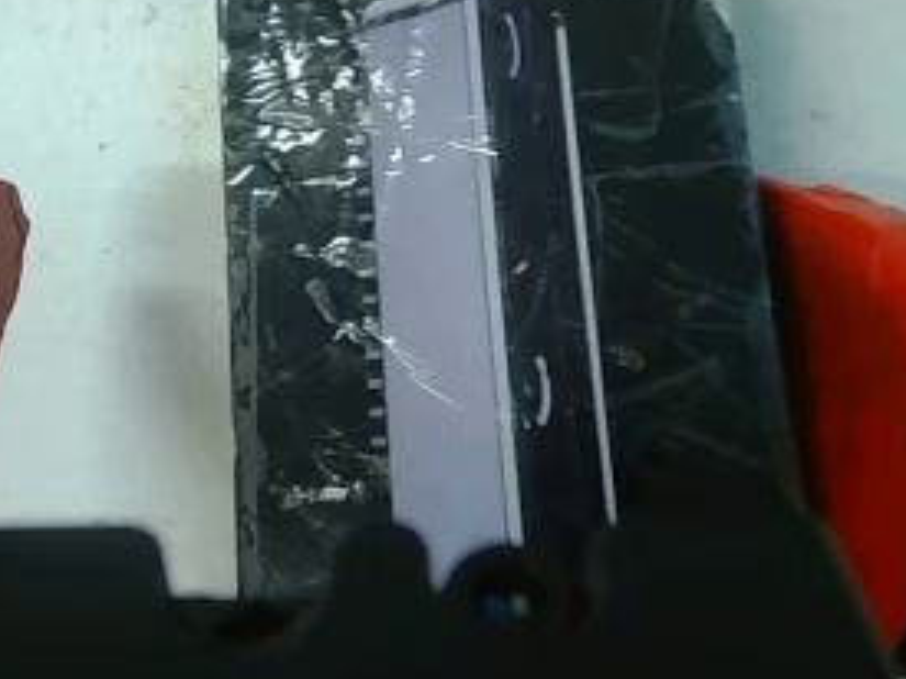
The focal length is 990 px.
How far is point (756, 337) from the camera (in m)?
0.092
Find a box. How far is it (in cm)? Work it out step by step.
Location: (502, 301)
Opposite edges: (233, 258), (752, 184)
Apparent span = √((752 − 233)² + (258 − 184)²) = 524 px
Actual span ≈ 5.3 cm
Distance = focal length × actual span / apparent span = 990 × 5.3 / 524 = 10.0 cm
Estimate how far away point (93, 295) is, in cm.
13.4
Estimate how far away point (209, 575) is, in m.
0.124
